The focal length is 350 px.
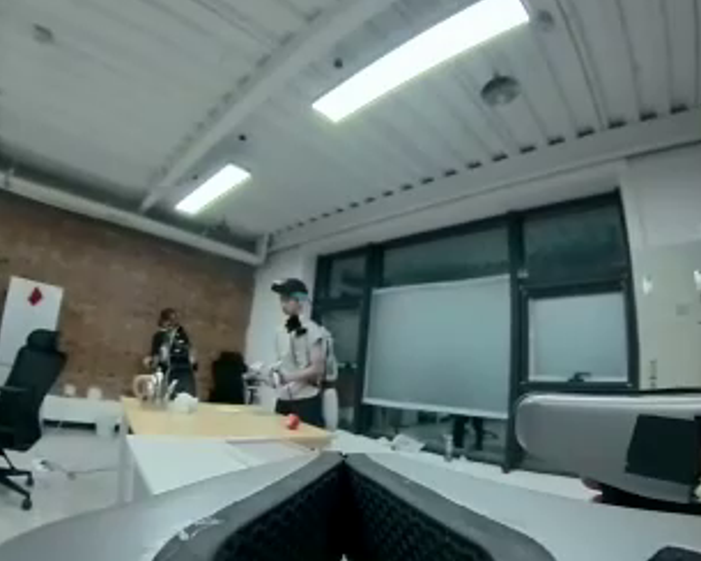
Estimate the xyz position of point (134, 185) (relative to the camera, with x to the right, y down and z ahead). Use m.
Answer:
(-2.538, -1.133, 3.627)

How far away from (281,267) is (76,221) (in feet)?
8.80

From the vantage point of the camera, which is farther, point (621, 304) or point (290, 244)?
point (290, 244)

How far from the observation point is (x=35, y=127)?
2.43 metres

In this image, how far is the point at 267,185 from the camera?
3553 mm

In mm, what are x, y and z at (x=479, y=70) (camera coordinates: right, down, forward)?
(795, -1288, 1893)

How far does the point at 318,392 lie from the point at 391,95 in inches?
81.38

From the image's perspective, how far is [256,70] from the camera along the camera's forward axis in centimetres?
201.4

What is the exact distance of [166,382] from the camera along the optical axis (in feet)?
5.99

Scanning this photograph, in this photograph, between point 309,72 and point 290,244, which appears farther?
point 290,244

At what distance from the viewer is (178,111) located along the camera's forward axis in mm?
2410

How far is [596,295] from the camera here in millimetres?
2446

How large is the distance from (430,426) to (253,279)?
3.32 m

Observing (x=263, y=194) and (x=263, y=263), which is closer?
(x=263, y=194)

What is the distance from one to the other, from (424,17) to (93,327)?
4.36 m

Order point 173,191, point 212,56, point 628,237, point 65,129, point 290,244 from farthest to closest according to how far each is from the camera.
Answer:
point 290,244 > point 173,191 > point 65,129 > point 628,237 > point 212,56

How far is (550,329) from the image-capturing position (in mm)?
2641

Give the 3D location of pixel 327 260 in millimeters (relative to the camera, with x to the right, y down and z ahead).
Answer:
(-309, -267, 4713)

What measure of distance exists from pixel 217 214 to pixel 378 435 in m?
3.36

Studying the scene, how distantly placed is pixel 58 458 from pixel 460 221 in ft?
14.23

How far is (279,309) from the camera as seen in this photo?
4600 mm

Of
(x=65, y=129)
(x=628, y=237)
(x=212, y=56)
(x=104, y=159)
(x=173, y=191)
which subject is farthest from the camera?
(x=173, y=191)

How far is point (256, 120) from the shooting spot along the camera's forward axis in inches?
100.27
